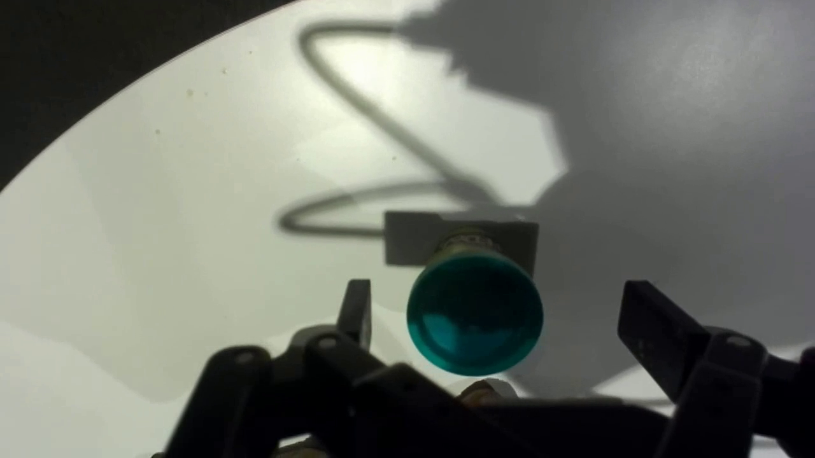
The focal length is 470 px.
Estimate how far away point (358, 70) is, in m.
0.202
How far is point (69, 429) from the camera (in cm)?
28.6
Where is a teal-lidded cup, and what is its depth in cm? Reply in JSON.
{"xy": [474, 303], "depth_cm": 17.8}
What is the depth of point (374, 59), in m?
0.200
